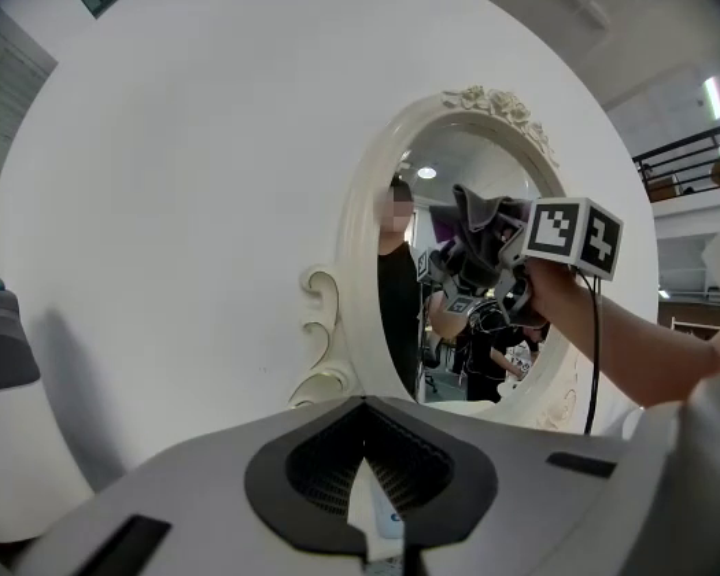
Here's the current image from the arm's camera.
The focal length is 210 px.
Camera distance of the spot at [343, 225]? 253 mm.
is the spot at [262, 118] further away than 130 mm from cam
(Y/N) Y.
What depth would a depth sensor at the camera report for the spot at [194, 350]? 246 mm.
